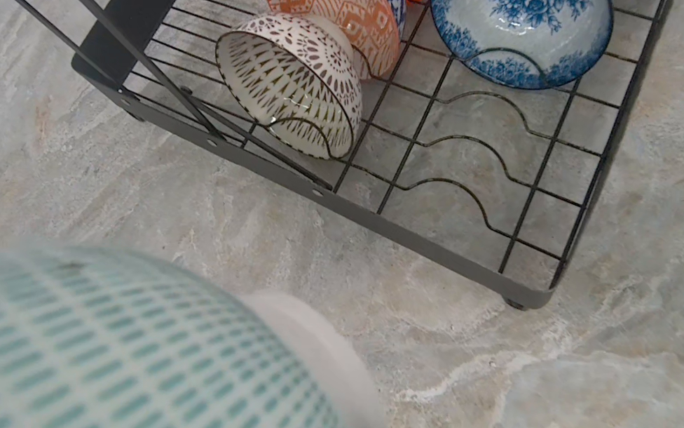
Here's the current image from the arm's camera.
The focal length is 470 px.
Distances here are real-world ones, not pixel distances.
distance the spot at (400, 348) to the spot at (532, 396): 8.8 centimeters.
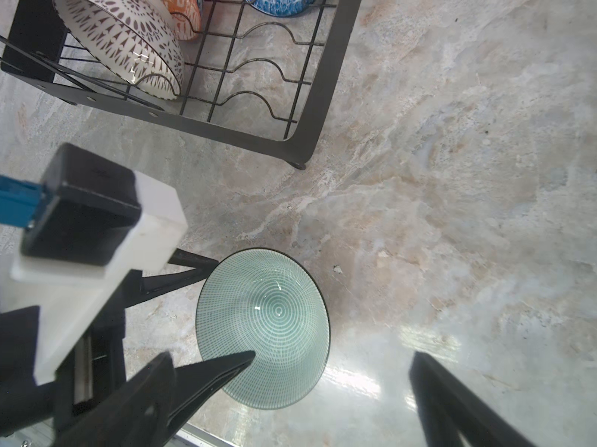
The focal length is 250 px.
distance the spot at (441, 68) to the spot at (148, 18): 26.2 centimeters.
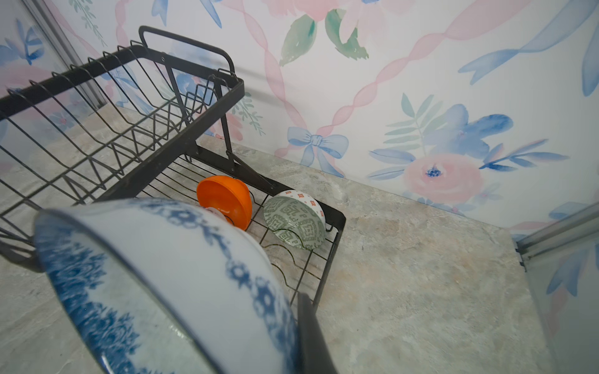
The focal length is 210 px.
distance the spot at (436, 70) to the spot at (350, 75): 12.8 centimeters.
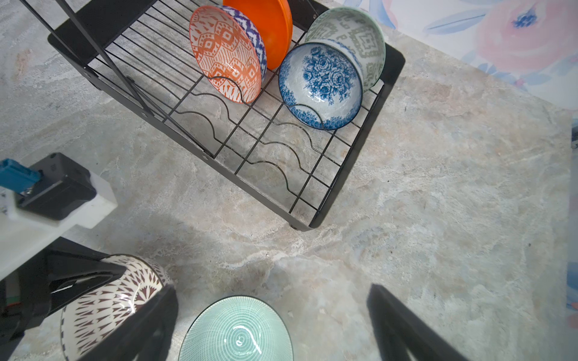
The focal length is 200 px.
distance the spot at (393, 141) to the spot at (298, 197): 19.8 centimeters.
